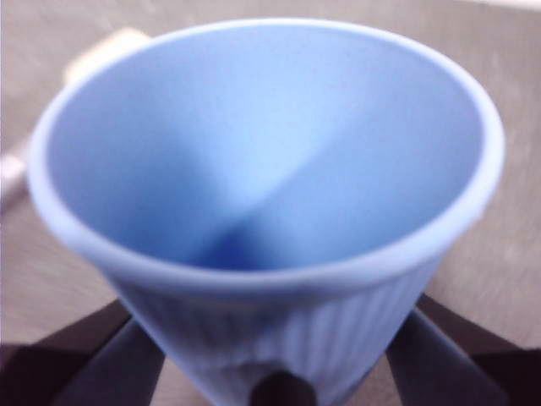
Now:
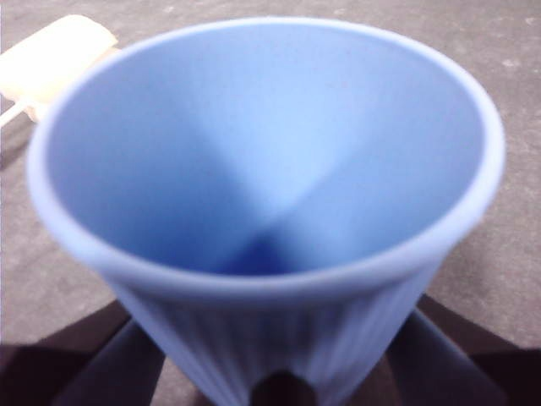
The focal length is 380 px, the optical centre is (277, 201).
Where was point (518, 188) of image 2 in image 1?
hidden
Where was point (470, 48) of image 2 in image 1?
hidden
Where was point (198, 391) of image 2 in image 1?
on the gripper
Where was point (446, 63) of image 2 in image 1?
on the gripper
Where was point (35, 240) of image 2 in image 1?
hidden
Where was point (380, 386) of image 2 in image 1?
on the gripper
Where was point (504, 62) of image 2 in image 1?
hidden
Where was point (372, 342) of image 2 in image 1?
on the gripper
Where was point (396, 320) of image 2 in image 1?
on the gripper
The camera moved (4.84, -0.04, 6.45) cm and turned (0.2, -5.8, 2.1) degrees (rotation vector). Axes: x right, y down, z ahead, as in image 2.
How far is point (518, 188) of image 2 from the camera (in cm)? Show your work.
Match in image 1: hidden, so can't triangulate
Estimated depth ≈ 19.7 cm
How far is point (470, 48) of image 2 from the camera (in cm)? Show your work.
Match in image 1: hidden, so can't triangulate
Estimated depth ≈ 30.5 cm
